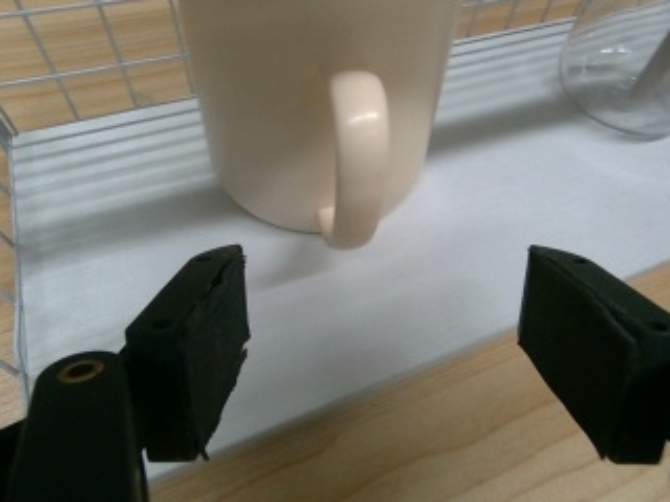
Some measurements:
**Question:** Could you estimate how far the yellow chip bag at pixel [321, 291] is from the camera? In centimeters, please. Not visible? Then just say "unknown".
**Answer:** unknown

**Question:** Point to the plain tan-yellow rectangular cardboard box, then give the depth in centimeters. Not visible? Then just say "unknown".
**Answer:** unknown

